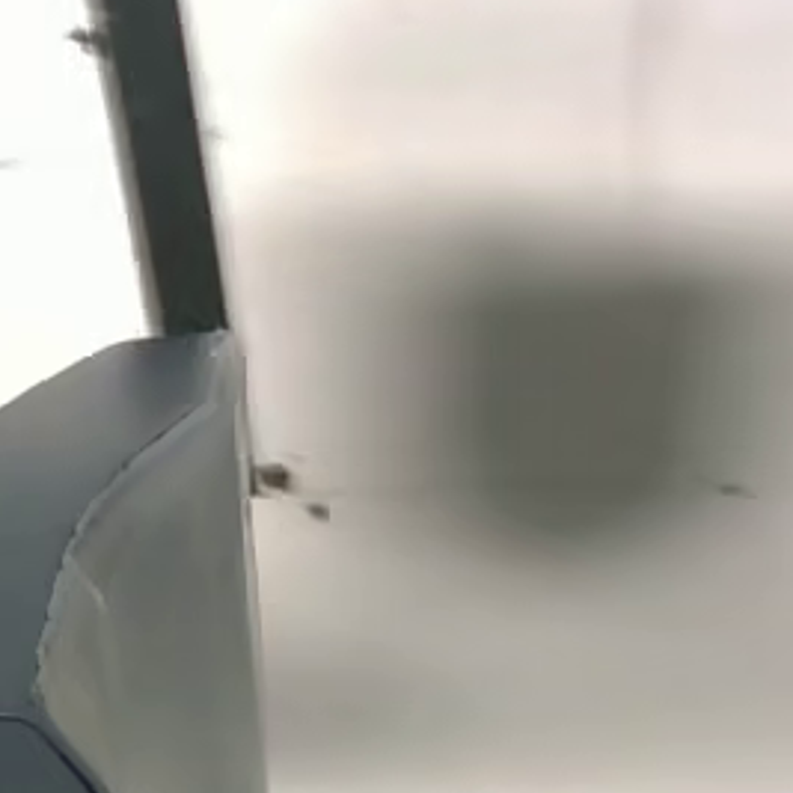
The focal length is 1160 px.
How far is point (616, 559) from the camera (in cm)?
29.7
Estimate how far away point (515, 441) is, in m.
0.28
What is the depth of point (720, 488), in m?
0.28
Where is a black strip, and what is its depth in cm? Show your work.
Pixel: (149, 99)
Edges: (108, 107), (190, 94)
Apparent size = √((190 - 108)² + (107 - 94)²) = 83 px
True size ≈ 1.8 cm
Depth = focal length × true size / apparent size = 1160 × 1.8 / 83 = 25.2 cm
